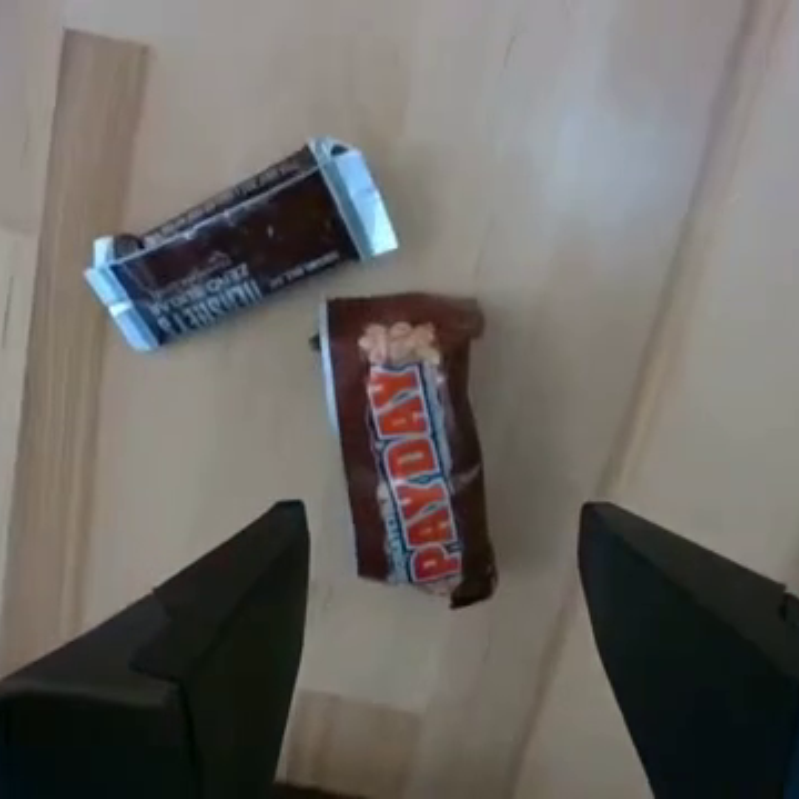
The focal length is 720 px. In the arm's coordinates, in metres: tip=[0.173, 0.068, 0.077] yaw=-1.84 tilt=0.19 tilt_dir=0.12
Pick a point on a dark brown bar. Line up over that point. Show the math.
Dark brown bar: at (247, 245)
Where the gripper would land: (444, 440)
Offset right in the picture ≈ -0.049 m
Offset up in the picture ≈ 0.046 m
Picture right, in the arm's axes = (cos(yaw), sin(yaw)) = (cos(-1.84), sin(-1.84)) = (-0.266, -0.964)
Picture up, in the arm's axes = (-sin(yaw), cos(yaw)) = (0.964, -0.266)
Move = offset right × picture right + offset up × picture up = -0.049 × (-0.266, -0.964) + 0.046 × (0.964, -0.266) = (0.057, 0.035) m
Target = tip + move = (0.173, 0.068) + (0.057, 0.035) = (0.230, 0.103) m
Length of the move = √(0.057² + 0.035²) = 0.067 m
Lined up before the move (within 0.02 m)? 0.067 ≥ 0.02, so no
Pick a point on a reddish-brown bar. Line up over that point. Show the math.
Reddish-brown bar: at (420, 480)
Where the gripper would land: (444, 440)
Offset right in the picture ≈ -0.007 m
Offset up in the picture ≈ -0.010 m
Picture right, in the arm's axes = (cos(yaw), sin(yaw)) = (cos(-1.84), sin(-1.84)) = (-0.266, -0.964)
Picture up, in the arm's axes = (-sin(yaw), cos(yaw)) = (0.964, -0.266)
Move = offset right × picture right + offset up × picture up = -0.007 × (-0.266, -0.964) + (-0.010) × (0.964, -0.266) = (-0.008, 0.009) m
Target = tip + move = (0.173, 0.068) + (-0.008, 0.009) = (0.165, 0.077) m
Length of the move = √((-0.008)² + 0.009²) = 0.012 m
Lined up before the move (within 0.02 m)? 0.012 < 0.02, so yes
